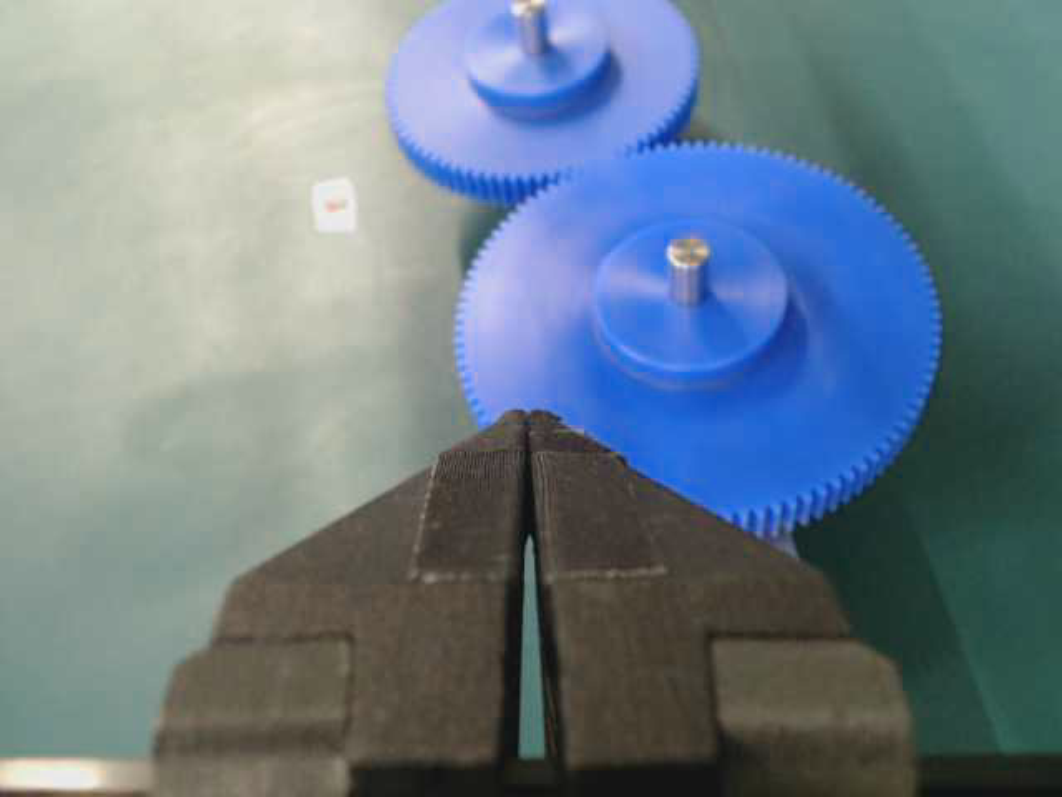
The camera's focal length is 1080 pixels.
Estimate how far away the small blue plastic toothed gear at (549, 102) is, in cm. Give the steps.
True span ~ 11.3 cm
Edges: (387, 102), (692, 102)
Span in pixels = 692 - 387 = 305 px
Depth = focal length * true span / span in pixels = 1080 * 11.3 / 305 = 40.0 cm
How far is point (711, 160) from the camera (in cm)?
36.3
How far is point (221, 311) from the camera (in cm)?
42.7
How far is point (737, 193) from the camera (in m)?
0.355
